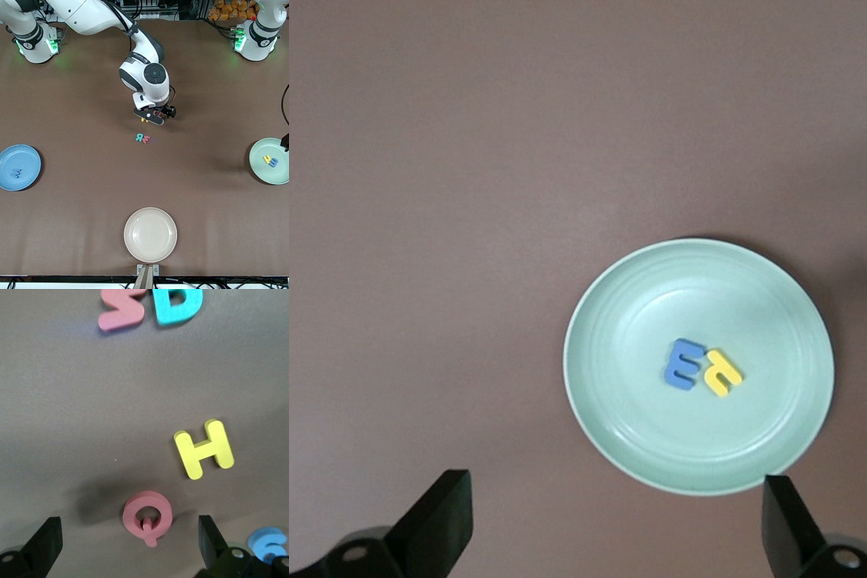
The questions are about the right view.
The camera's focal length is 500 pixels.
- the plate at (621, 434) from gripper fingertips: 0.241 metres.
